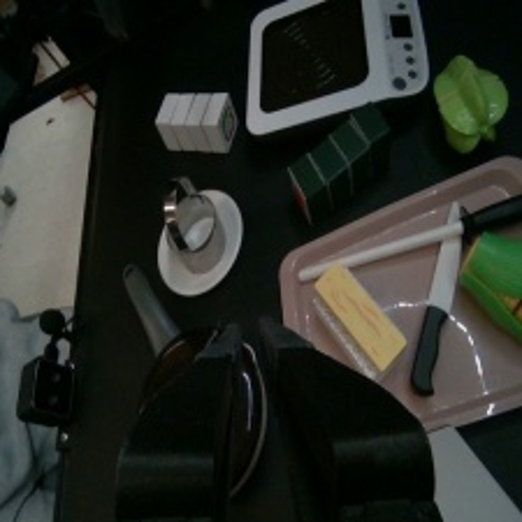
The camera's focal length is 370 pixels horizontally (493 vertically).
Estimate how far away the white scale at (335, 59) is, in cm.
39.1
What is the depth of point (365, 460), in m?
0.07
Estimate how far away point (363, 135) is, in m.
0.33
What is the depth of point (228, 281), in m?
0.37
